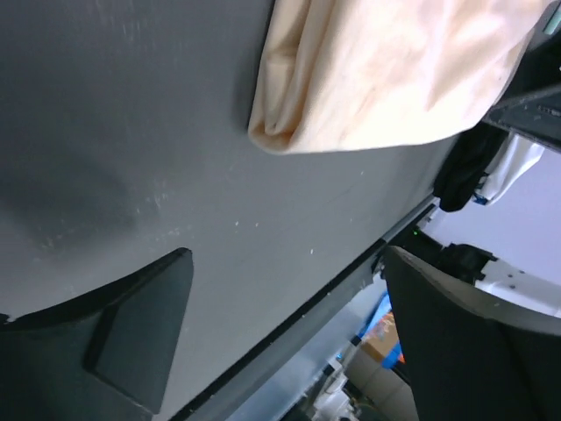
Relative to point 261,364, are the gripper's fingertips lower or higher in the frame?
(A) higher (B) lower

(A)

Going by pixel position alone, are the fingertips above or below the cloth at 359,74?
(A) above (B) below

(B)

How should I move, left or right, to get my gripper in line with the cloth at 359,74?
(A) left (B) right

(B)

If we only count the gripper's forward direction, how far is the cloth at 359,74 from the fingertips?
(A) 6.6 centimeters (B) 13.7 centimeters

(A)

